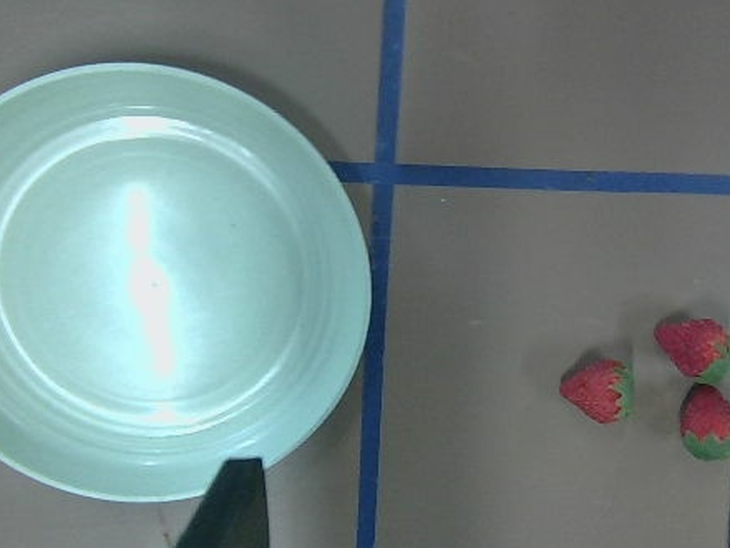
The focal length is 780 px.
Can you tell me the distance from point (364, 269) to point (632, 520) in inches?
8.63

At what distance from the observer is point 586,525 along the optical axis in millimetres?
423

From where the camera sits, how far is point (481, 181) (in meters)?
0.369

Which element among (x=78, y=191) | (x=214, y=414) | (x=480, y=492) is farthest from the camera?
(x=480, y=492)

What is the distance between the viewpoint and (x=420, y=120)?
1.184 feet

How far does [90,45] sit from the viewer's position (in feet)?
1.140

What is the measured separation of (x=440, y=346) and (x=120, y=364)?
6.04 inches

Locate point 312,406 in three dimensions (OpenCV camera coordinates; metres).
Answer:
(-0.025, 0.063, 0.372)

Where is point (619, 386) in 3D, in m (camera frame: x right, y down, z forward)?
(0.125, 0.055, 0.372)

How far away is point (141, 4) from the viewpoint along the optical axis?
344mm

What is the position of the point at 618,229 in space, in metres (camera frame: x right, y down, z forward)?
(0.126, -0.022, 0.379)

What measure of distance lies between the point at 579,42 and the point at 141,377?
10.22 inches

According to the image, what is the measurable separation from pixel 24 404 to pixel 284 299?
12.8 centimetres

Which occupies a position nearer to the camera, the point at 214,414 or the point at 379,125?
the point at 379,125

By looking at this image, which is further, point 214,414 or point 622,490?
point 622,490

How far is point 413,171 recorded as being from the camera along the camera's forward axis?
36.7cm

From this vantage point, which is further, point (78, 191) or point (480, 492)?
point (480, 492)

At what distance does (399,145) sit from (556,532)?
9.11 inches

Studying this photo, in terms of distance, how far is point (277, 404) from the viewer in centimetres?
38.0

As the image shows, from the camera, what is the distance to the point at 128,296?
0.371 meters

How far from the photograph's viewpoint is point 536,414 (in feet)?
1.322

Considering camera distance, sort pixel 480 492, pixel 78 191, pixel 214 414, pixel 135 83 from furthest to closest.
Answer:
pixel 480 492 > pixel 214 414 > pixel 78 191 > pixel 135 83

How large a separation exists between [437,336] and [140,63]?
0.185 meters
